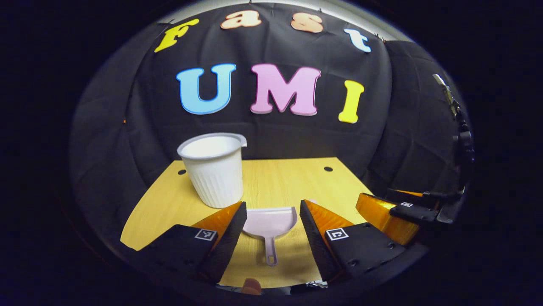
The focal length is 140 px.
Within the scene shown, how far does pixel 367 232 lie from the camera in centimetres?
6.2

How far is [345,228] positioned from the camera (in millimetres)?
74

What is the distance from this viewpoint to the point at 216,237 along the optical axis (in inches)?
2.80

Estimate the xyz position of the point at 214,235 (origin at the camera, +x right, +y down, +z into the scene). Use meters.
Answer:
(-0.038, 0.061, 0.072)

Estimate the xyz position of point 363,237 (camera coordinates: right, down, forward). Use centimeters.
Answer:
(6.2, 6.2, 5.8)

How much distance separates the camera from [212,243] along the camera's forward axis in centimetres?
6.3

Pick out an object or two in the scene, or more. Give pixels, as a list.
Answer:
- bin [215, 169]
- tabletop [289, 179]
- dustpan [270, 223]

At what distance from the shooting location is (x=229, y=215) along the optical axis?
0.12m

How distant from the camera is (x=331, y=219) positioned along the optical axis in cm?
10.2

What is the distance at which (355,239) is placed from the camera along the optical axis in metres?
0.06

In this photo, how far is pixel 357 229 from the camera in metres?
0.07
